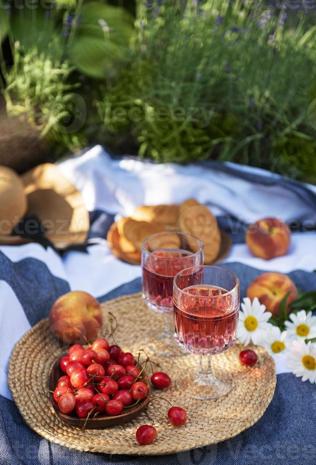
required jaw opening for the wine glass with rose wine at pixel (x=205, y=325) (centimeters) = 7.2
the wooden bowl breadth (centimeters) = 10.1
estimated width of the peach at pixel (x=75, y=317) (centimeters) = 7.0
